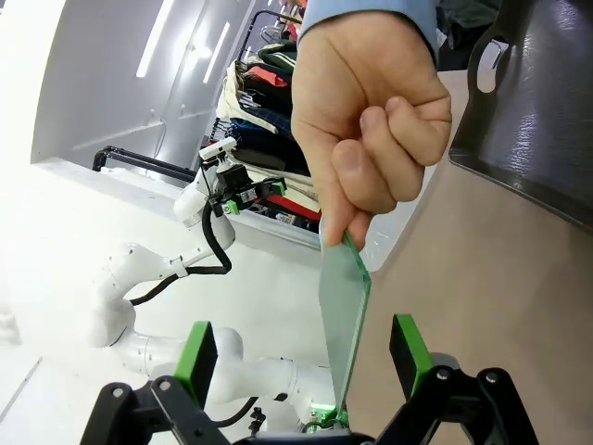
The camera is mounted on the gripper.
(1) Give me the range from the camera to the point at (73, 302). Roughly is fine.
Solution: about 7 ft
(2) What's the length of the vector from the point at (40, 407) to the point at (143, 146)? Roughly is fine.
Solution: about 9 ft
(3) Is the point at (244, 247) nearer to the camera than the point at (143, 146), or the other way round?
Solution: the point at (244, 247)
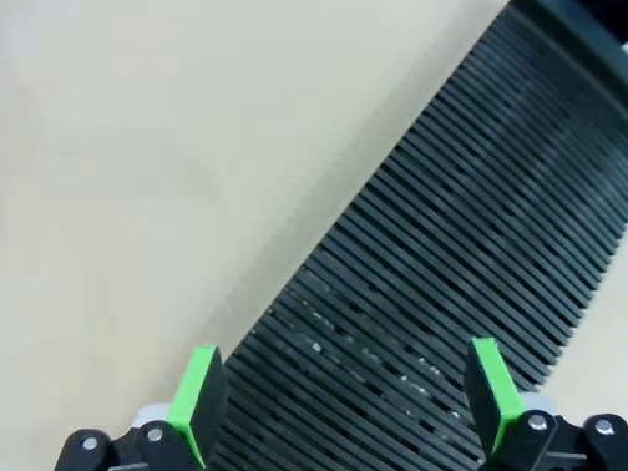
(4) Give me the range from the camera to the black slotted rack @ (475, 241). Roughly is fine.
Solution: about 1 ft
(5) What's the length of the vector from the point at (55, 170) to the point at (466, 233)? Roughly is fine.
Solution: about 1 ft
